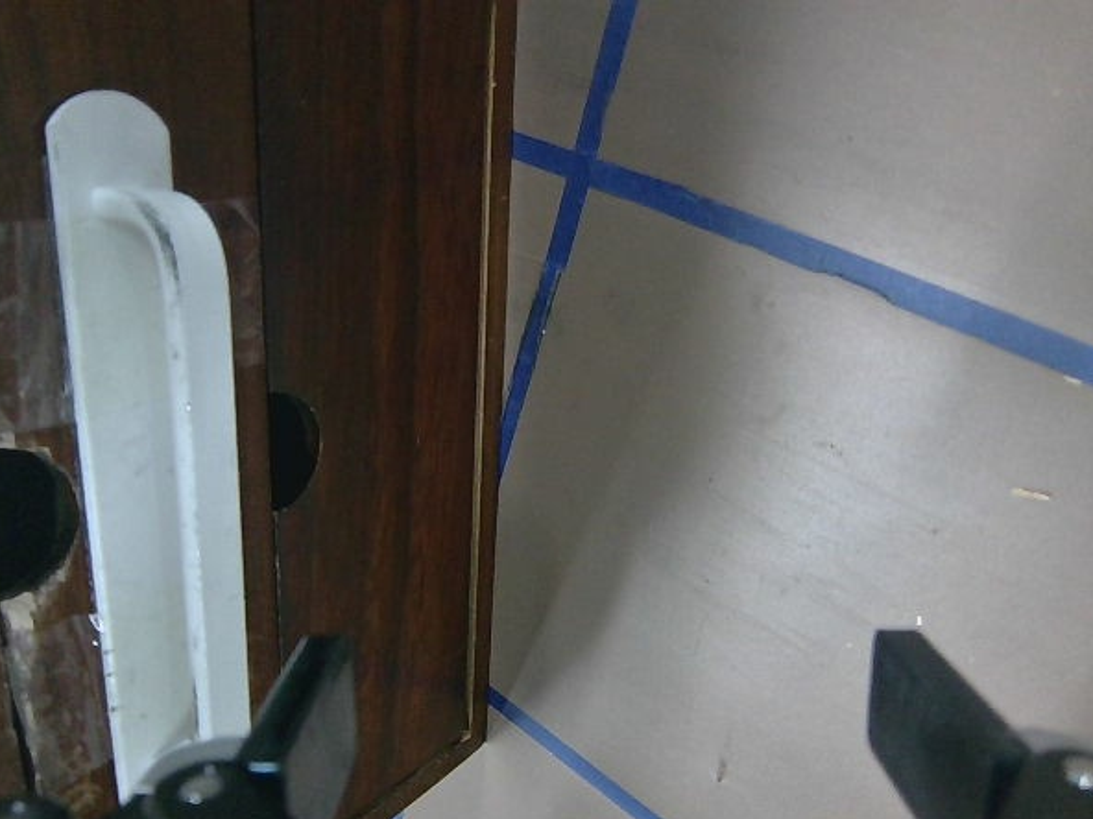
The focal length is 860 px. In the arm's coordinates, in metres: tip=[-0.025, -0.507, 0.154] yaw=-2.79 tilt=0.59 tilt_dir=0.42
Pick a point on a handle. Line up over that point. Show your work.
Handle: pixel (146, 445)
Where the gripper would land: (846, 463)
Error right in the picture ≈ -0.130 m
Error up in the picture ≈ 0.024 m
Picture right, in the arm's axes = (cos(yaw), sin(yaw)) = (cos(-2.79), sin(-2.79)) = (-0.939, -0.344)
Picture up, in the arm's axes = (-sin(yaw), cos(yaw)) = (0.344, -0.939)
Move = error right × picture right + error up × picture up = -0.130 × (-0.939, -0.344) + 0.024 × (0.344, -0.939) = (0.130, 0.022) m
Goal = tip + move = (-0.025, -0.507) + (0.130, 0.022) = (0.105, -0.485) m
Distance to move = √(0.130² + 0.022²) = 0.132 m
Lined up to begin with (within 0.02 m)? 0.132 ≥ 0.02, so no
